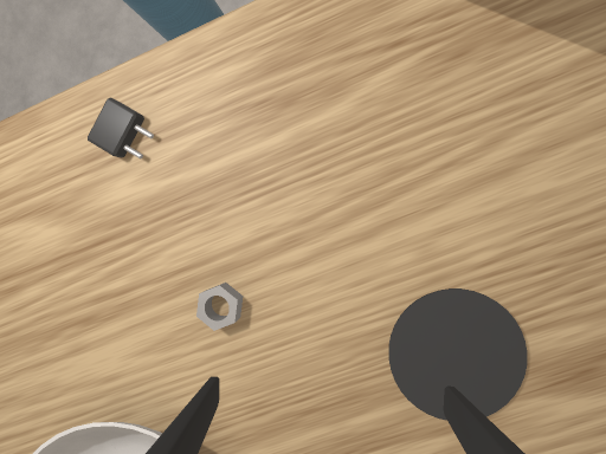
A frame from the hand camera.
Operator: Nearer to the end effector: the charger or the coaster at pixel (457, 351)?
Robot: The coaster
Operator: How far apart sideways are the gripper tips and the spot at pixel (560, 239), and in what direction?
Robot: 18.1 centimetres to the right
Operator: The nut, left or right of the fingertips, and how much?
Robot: 9.1 centimetres to the left
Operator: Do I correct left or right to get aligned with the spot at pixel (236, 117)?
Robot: Left
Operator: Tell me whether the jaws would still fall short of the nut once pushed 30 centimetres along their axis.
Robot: Nope
